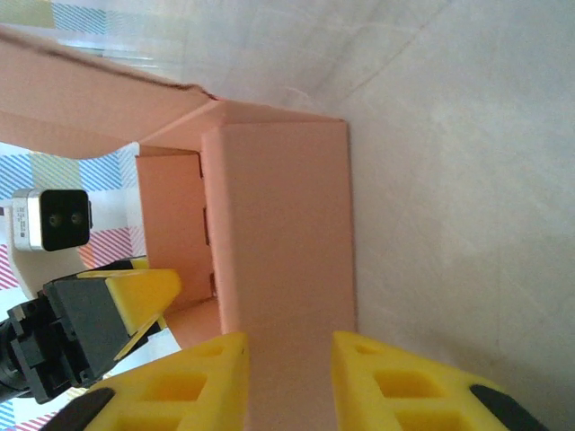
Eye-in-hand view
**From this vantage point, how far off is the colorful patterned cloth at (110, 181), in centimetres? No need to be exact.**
78 cm

